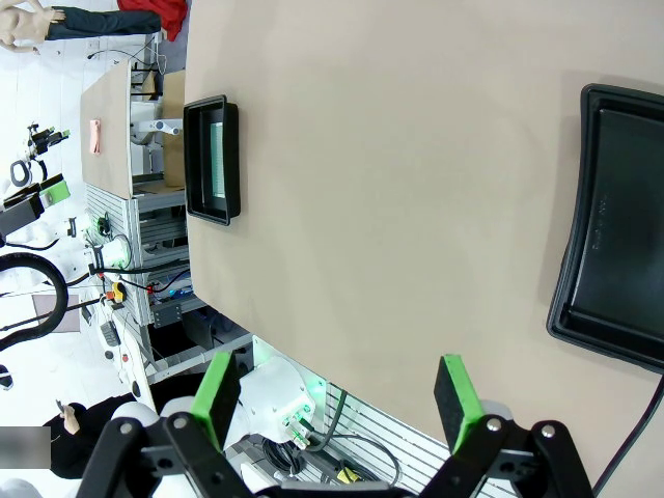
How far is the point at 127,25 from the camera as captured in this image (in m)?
2.02

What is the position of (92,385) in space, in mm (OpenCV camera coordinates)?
(-2037, 1075, 2566)

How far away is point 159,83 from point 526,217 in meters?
3.11

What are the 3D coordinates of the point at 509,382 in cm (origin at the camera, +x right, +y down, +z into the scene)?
(16.9, 11.7, 31.1)

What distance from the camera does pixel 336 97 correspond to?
378 millimetres

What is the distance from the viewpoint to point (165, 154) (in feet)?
6.30

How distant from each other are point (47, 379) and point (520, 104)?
3.34 m

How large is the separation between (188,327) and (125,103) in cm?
166.3

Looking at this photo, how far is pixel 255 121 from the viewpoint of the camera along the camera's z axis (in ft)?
1.57

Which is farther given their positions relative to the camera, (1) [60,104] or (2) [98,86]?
(1) [60,104]

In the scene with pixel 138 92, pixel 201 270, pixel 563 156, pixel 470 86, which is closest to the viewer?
pixel 563 156

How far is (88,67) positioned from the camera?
225.5 centimetres

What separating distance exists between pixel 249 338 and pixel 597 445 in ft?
6.96

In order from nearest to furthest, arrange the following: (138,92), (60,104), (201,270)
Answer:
(201,270)
(60,104)
(138,92)

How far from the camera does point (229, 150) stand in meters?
0.50

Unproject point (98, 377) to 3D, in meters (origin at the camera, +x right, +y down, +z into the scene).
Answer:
(-1.990, 1.003, 2.601)

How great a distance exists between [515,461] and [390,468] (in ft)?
2.19

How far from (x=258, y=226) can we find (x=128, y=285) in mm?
1400

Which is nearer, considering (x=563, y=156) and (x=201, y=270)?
(x=563, y=156)

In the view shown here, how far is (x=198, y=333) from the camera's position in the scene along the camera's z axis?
2357 mm

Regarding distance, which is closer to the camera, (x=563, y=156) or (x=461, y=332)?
(x=563, y=156)

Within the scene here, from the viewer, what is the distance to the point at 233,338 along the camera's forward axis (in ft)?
7.46

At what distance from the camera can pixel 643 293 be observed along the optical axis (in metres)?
0.21
